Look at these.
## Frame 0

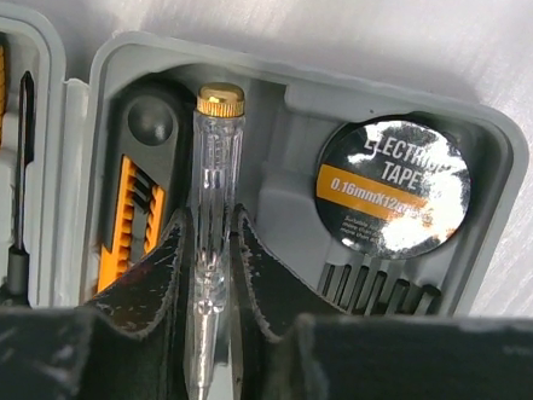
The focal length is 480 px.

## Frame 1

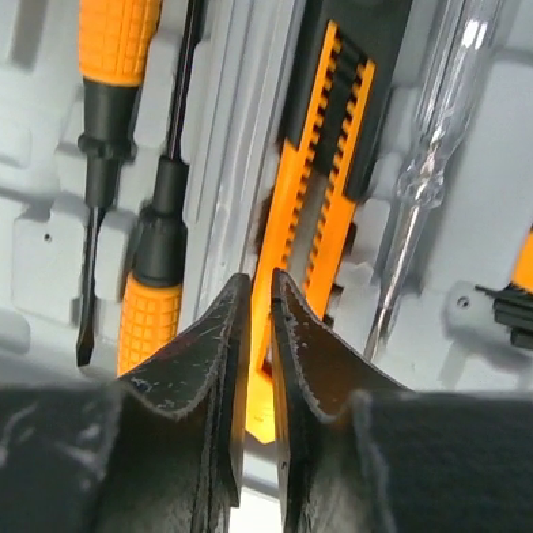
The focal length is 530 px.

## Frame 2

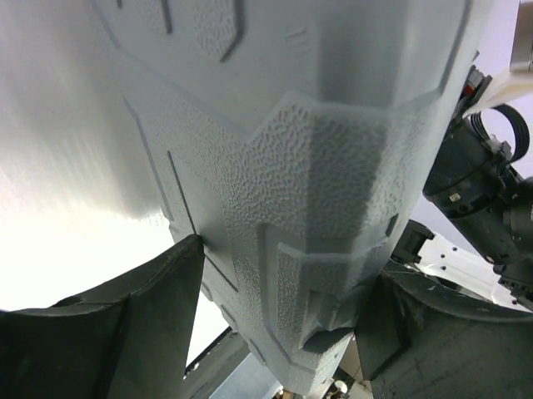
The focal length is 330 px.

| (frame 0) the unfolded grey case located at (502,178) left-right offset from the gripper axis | 7.7 centimetres right |
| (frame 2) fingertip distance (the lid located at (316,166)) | 9.0 centimetres |
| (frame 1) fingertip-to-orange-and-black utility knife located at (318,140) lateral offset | 1.6 centimetres right |
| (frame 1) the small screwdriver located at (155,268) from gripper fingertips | 3.9 centimetres |
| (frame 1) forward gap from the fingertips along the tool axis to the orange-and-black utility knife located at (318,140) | 2.9 centimetres |
